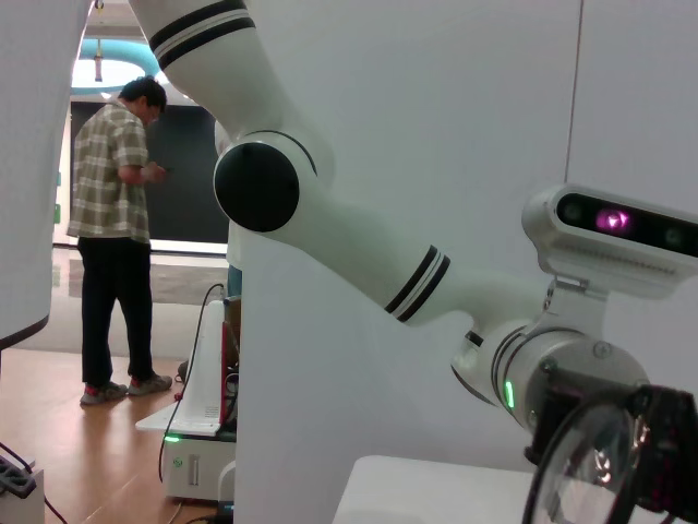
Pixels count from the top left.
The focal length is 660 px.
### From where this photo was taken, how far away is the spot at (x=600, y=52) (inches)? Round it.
28

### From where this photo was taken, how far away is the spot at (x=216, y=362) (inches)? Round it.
57

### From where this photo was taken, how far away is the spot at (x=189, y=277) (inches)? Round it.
140

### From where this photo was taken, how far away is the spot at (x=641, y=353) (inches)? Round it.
29

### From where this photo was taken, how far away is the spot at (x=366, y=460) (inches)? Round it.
30

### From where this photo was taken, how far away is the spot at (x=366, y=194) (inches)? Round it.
29

